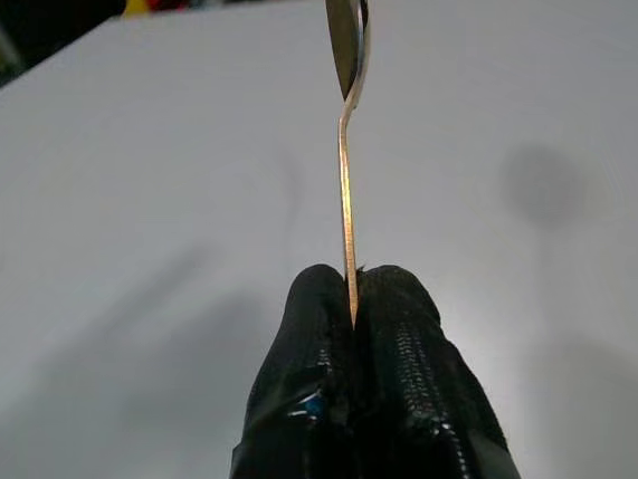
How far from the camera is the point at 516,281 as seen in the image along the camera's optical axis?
0.613 ft

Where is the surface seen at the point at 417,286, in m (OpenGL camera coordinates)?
(0.018, -0.009, -0.086)

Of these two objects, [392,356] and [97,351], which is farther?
[97,351]

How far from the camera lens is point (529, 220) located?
0.685 feet

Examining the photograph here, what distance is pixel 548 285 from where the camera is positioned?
18.3 centimetres

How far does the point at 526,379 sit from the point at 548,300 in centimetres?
3.7

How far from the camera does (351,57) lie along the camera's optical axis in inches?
4.59

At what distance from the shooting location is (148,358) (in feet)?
0.649

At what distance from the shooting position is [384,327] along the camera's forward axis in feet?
0.234

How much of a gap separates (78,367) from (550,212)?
22.4cm

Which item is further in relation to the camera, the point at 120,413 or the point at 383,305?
the point at 120,413

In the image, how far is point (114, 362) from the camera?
200 mm

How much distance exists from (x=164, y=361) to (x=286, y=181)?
0.394 feet

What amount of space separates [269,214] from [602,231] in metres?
0.157

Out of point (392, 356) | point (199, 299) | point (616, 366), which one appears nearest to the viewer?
point (392, 356)

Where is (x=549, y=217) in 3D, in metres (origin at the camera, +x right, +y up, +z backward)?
(0.104, 0.010, -0.208)

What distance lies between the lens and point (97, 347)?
0.682ft

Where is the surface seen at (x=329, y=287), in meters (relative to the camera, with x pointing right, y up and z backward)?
(0.002, -0.009, -0.081)

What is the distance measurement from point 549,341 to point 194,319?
0.481ft

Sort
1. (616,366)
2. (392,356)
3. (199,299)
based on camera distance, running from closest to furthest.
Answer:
(392,356), (616,366), (199,299)

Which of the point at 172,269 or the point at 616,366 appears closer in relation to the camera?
the point at 616,366

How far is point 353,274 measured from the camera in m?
0.091
